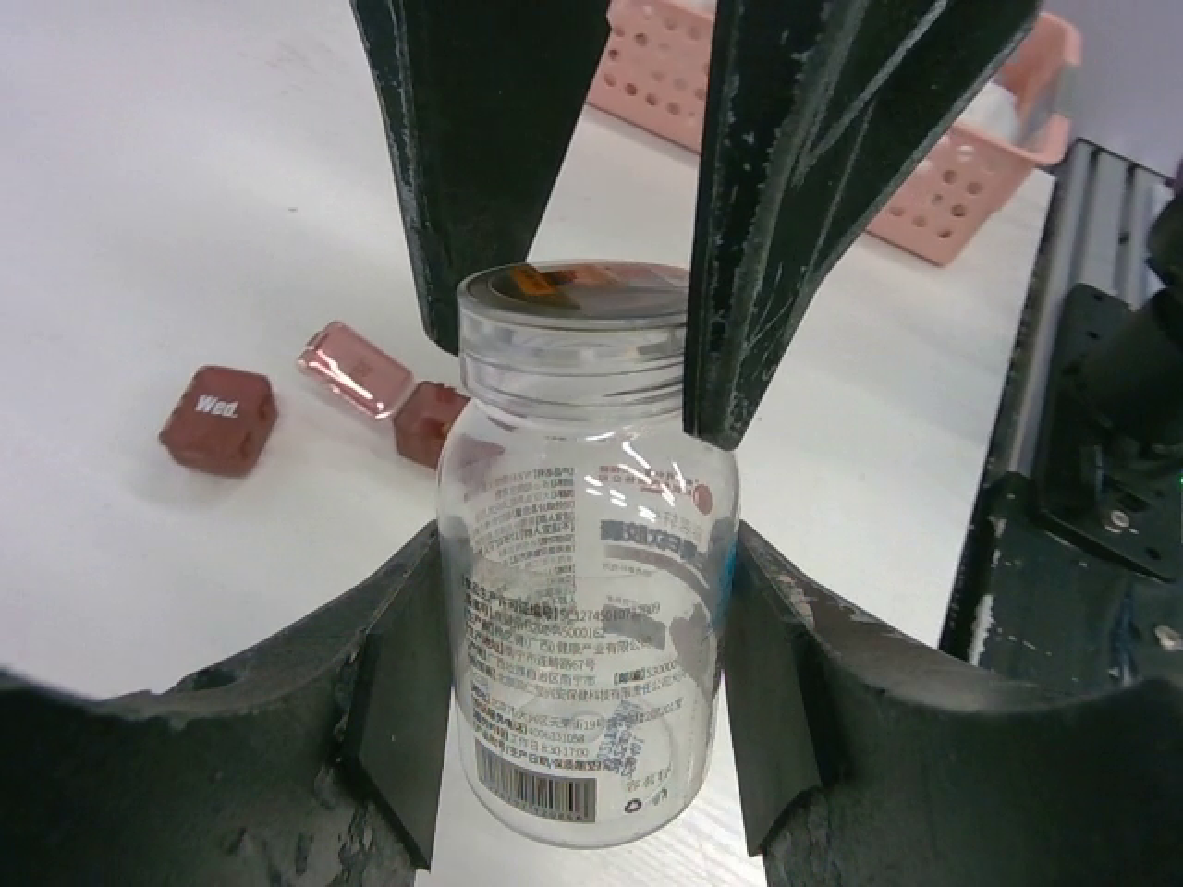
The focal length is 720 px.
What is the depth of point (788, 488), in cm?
32.0
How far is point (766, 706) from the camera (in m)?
0.105
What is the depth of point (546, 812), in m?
0.116
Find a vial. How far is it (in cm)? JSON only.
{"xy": [588, 518], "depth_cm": 9.9}
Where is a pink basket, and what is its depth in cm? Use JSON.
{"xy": [651, 78], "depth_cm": 43.3}
